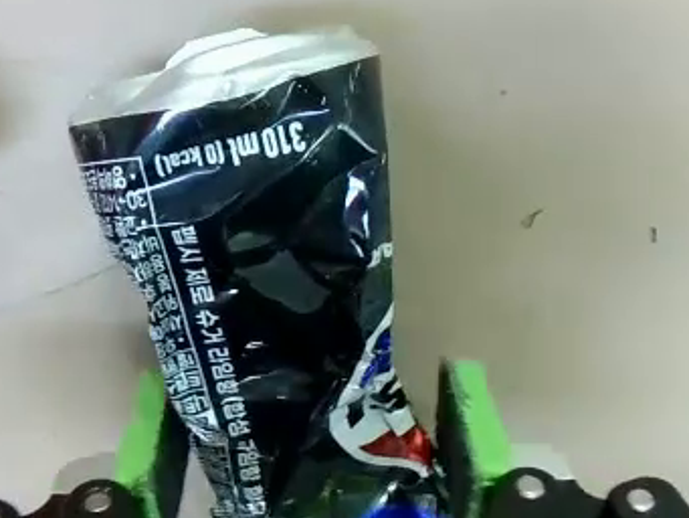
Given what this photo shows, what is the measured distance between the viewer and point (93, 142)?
0.341 ft

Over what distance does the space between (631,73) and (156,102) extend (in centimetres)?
11.1

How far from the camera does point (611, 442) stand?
191 millimetres

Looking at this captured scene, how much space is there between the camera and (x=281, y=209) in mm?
107

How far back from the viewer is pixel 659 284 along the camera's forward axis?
6.91 inches

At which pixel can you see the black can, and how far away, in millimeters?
[253, 318], 113 millimeters

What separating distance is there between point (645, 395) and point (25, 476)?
0.169 metres

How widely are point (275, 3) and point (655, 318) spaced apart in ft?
0.402

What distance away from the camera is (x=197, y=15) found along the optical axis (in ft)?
0.471

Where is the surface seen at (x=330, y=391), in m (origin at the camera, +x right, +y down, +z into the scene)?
(-0.002, 0.022, 0.120)

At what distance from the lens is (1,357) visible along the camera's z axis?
0.540ft

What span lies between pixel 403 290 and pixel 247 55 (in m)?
0.080

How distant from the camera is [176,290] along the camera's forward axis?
0.110 metres

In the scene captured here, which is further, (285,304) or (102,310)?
(102,310)

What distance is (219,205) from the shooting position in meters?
0.105

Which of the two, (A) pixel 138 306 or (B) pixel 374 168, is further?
(A) pixel 138 306

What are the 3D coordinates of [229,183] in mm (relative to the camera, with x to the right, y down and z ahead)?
(-17, -11, 104)

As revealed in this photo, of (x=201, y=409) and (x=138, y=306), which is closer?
(x=201, y=409)
